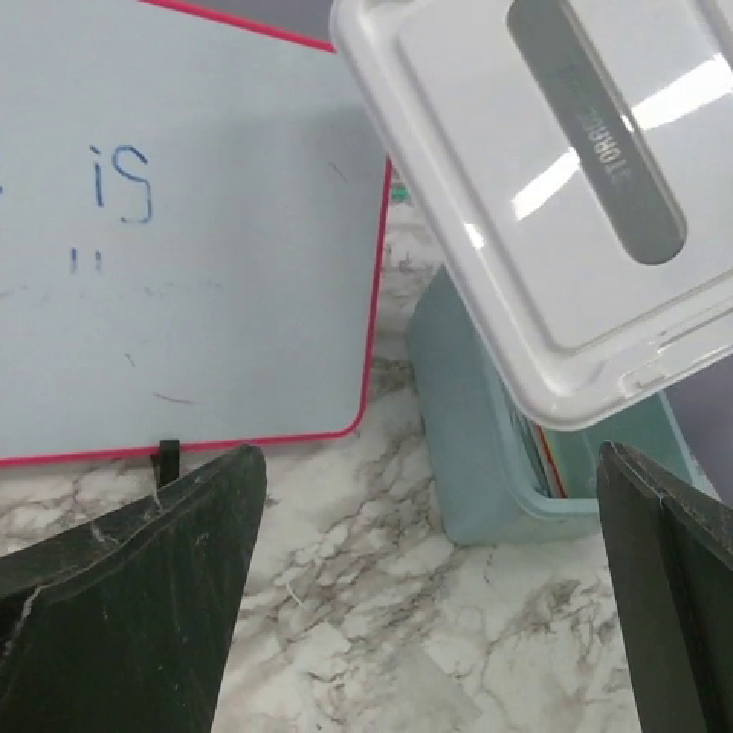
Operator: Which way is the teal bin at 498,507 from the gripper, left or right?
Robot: right
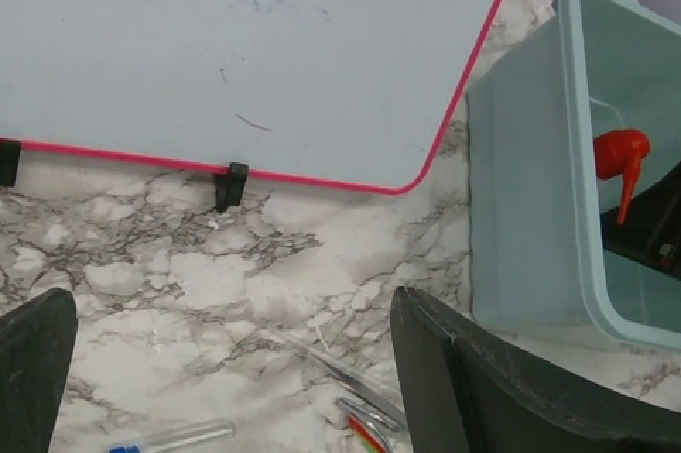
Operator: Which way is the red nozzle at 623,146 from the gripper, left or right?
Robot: right
